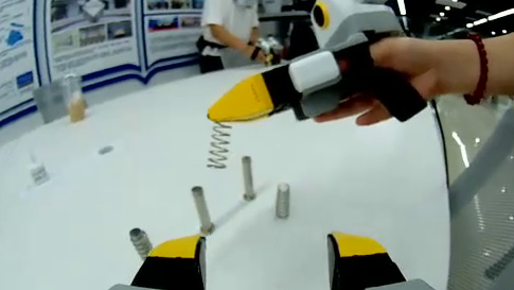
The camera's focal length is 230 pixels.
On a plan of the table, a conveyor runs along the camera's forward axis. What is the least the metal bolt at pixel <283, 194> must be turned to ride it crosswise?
84°
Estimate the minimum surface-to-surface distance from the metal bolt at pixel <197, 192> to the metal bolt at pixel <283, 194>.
2.9 inches
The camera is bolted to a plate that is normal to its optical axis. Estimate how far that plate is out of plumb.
27°
